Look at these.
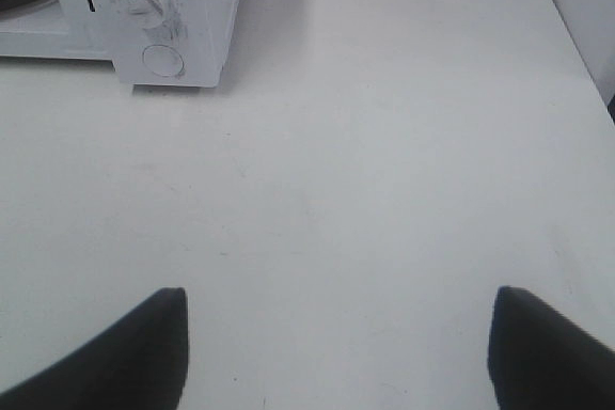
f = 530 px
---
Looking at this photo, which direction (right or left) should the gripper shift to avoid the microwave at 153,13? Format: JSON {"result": "right"}
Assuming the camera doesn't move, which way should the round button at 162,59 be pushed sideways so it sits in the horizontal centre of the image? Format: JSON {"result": "right"}
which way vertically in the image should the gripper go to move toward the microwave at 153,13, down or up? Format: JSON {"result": "up"}
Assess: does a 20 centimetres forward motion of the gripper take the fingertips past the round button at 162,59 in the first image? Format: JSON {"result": false}
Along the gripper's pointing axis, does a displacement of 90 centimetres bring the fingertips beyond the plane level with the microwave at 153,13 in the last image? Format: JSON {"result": true}
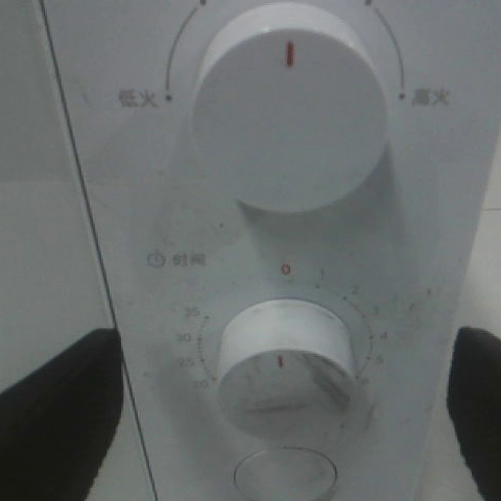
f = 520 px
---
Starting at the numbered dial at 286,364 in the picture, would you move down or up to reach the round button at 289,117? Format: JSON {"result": "up"}
